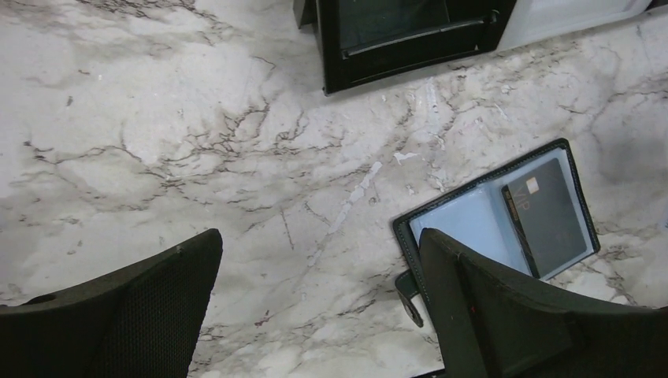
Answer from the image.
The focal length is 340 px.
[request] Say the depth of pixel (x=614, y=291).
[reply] 0.302 metres.
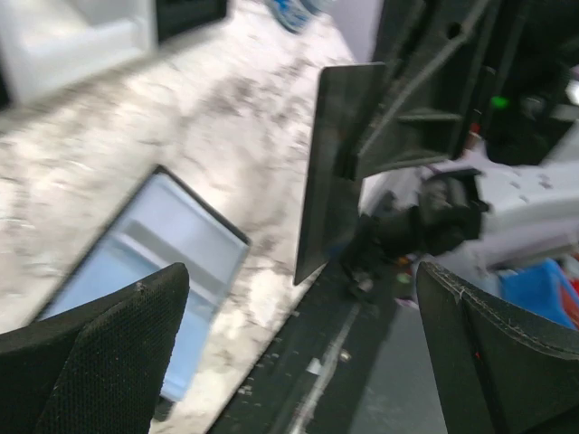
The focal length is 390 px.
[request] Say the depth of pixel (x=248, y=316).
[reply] 0.338 metres.
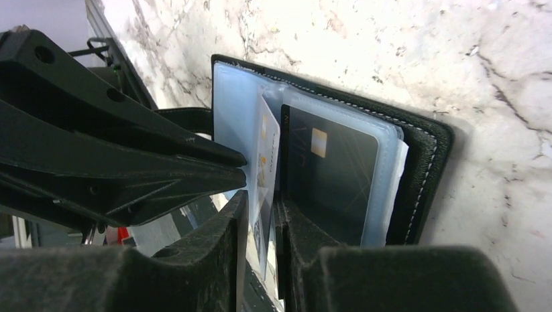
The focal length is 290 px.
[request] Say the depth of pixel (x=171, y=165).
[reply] 0.151 metres.
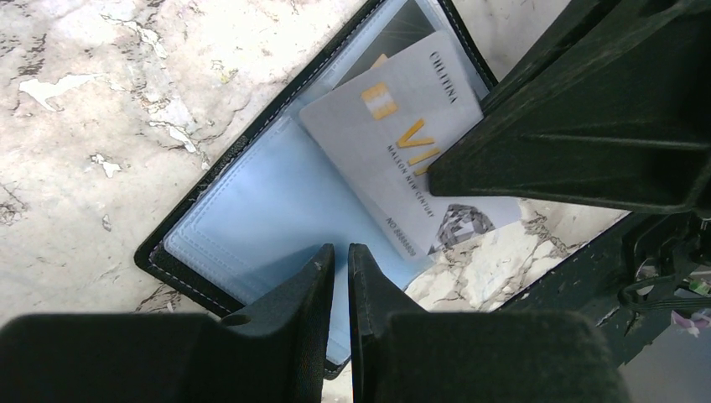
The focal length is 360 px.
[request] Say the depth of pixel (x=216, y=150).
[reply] 0.131 metres.
